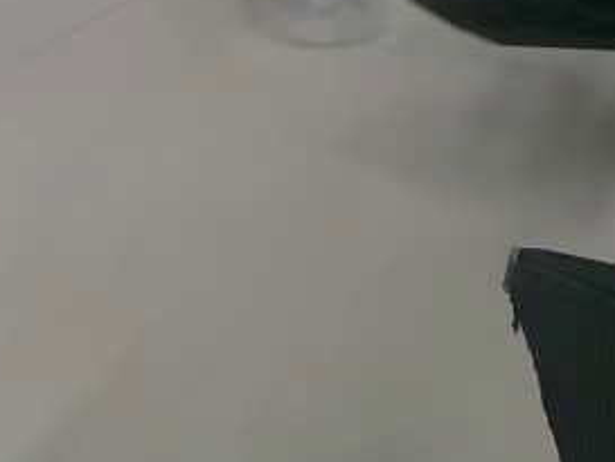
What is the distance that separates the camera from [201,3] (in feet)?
1.36

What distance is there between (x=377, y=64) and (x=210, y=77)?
0.235 feet

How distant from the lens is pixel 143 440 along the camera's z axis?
0.23 m

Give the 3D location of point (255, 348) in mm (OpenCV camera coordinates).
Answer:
(-15, 33, 255)

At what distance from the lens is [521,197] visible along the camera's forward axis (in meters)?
0.32

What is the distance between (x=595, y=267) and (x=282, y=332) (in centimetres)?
17.1

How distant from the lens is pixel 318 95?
36.3cm

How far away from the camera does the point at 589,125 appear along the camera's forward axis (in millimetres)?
363

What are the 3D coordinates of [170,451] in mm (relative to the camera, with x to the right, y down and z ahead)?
(-35, 56, 225)

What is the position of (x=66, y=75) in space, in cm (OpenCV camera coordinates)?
(-9.9, -6.4, 35.7)

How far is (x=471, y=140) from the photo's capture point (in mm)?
348

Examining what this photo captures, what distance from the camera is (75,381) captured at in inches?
9.34

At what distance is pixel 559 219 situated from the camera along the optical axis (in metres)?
0.32

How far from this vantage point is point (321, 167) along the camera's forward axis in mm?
325
